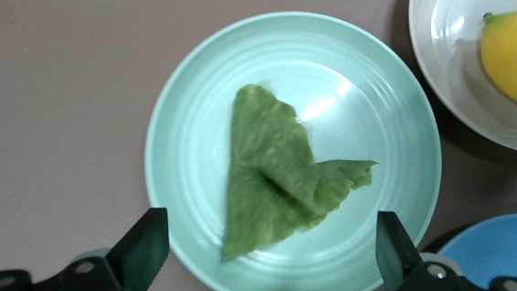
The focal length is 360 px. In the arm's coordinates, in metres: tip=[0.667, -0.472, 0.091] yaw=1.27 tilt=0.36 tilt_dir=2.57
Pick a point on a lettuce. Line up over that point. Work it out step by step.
Lettuce: at (274, 177)
Where the gripper would land: (269, 217)
Gap right in the picture ≈ 0.004 m
Gap up in the picture ≈ 0.025 m
Picture right, in the arm's axes = (cos(yaw), sin(yaw)) = (cos(1.27), sin(1.27)) = (0.296, 0.955)
Picture up, in the arm's axes = (-sin(yaw), cos(yaw)) = (-0.955, 0.296)
Move = gap right · picture right + gap up · picture up = 0.004 · (0.296, 0.955) + 0.025 · (-0.955, 0.296) = (-0.023, 0.011) m
New position = tip + move = (0.667, -0.472) + (-0.023, 0.011) = (0.644, -0.461) m
Length of the move = √((-0.023)² + 0.011²) = 0.025 m
Lined up to begin with (within 0.02 m)? 0.025 ≥ 0.02, so no
